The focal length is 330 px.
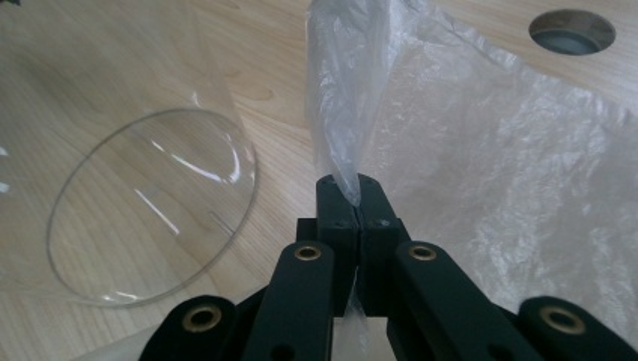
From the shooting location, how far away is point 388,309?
0.078 metres

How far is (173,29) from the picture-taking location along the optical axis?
30.8cm

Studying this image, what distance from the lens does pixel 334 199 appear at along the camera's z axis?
0.093m

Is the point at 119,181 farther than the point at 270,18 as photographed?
No

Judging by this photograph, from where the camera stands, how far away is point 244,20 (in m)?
0.296

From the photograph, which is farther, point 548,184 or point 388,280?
point 548,184

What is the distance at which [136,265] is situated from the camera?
185 millimetres

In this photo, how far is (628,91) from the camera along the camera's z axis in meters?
0.190

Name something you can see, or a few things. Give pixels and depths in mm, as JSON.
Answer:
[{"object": "bag", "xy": [482, 173], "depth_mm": 177}, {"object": "container", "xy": [151, 203], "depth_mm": 206}]

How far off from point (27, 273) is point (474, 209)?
0.854 ft

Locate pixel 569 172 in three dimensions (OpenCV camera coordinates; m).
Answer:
(0.131, -0.004, 0.169)

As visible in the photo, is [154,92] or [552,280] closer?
[552,280]

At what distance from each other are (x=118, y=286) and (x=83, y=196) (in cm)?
7.8

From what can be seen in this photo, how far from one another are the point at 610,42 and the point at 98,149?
359mm

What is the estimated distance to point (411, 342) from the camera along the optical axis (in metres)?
0.065

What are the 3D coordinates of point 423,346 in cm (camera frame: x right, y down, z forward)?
(2.0, 3.1, 6.0)

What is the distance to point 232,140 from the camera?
222 millimetres

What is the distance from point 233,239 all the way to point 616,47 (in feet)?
0.874
